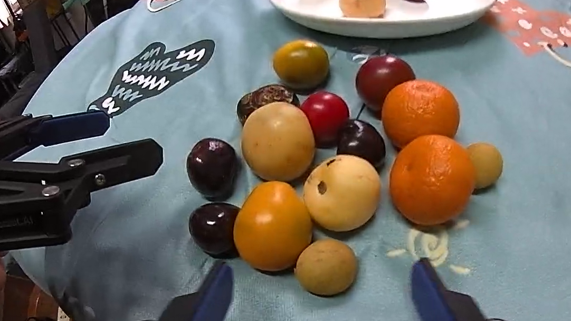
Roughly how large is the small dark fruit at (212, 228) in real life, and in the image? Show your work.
Physical size ≈ 2.7 cm
Edge pixels: (210, 255), (215, 202)
Size in the image = sqrt((215 - 210)^2 + (255 - 202)^2) = 53 px
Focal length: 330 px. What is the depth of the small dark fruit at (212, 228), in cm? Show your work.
Distance = focal length * physical size / size in the image = 330 * 2.7 / 53 = 16.8 cm
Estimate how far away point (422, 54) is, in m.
0.253
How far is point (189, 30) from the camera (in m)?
0.355
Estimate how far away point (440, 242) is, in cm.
15.7
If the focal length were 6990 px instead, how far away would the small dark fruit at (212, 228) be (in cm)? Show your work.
Distance = focal length * physical size / size in the image = 6990 * 2.7 / 53 = 356.1 cm
